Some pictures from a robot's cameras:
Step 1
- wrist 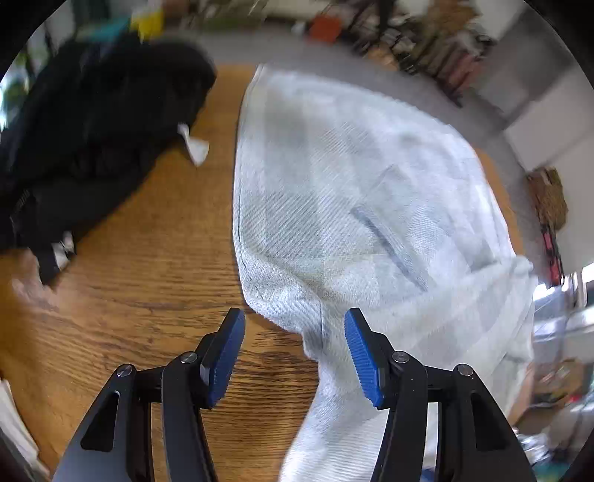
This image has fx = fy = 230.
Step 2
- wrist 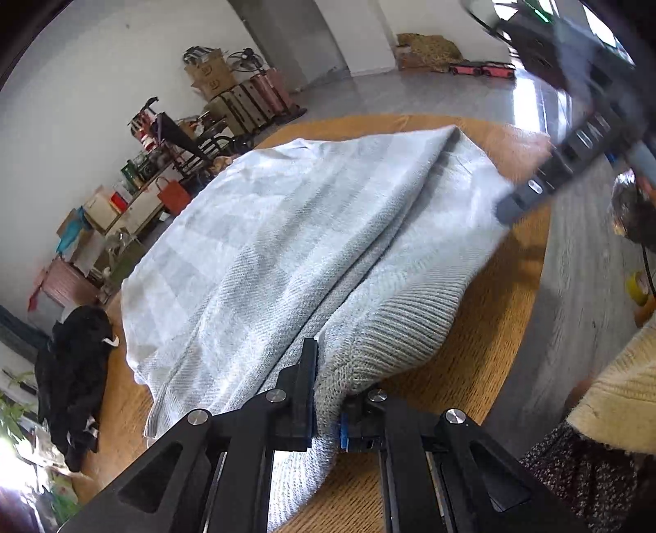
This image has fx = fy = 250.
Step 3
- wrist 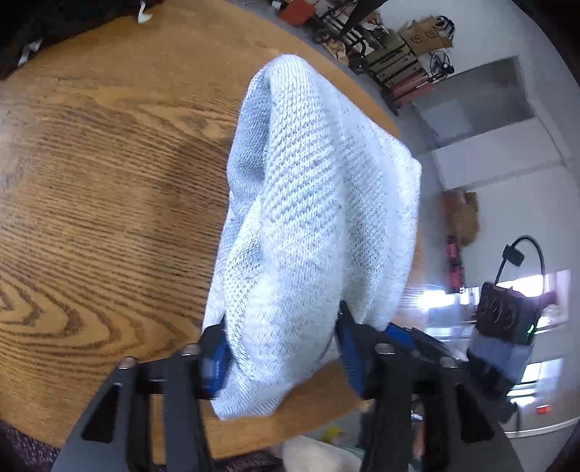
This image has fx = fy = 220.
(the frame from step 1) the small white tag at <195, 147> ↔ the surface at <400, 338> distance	258 millimetres
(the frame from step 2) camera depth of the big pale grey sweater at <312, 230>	265 millimetres
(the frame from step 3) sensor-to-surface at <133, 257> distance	127 millimetres
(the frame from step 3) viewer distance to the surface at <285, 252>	82 millimetres
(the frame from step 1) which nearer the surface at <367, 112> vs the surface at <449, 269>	the surface at <449, 269>
